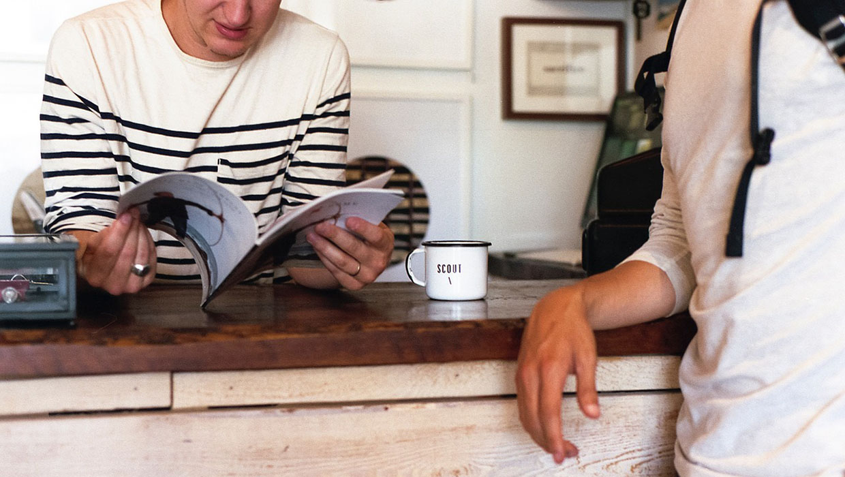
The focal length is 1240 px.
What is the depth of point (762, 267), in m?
1.232
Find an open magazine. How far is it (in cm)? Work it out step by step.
Pixel: (239, 229)
Edges: (117, 214), (401, 198)
Size in pixels = sqrt((401 - 117)^2 + (214 - 198)^2) = 284 px
Physical size ≈ 33.1 cm
Distance from the camera = focal length * physical size / size in pixels = 1240 * 33.1 / 284 = 144.5 cm
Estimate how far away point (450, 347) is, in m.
1.366
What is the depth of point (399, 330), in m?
1.353
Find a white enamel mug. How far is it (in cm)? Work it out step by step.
Pixel: (452, 268)
Edges: (405, 265), (486, 271)
Size in pixels = sqrt((486 - 405)^2 + (271 - 265)^2) = 81 px
Physical size ≈ 10.4 cm
Distance from the camera = focal length * physical size / size in pixels = 1240 * 10.4 / 81 = 159.2 cm
